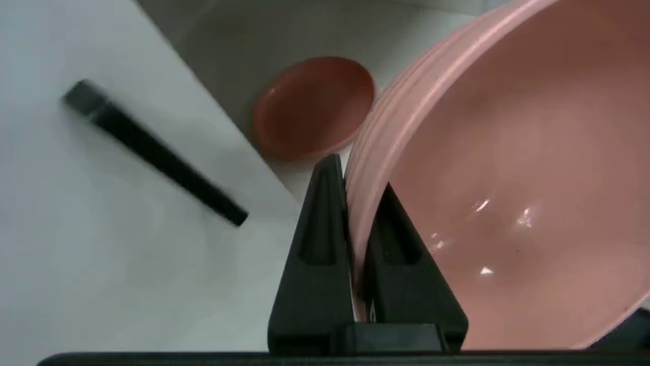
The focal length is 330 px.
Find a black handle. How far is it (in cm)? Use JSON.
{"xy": [152, 153], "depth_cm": 13.4}
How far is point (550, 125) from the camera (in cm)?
15.6
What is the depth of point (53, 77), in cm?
11.2
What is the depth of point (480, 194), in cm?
17.1
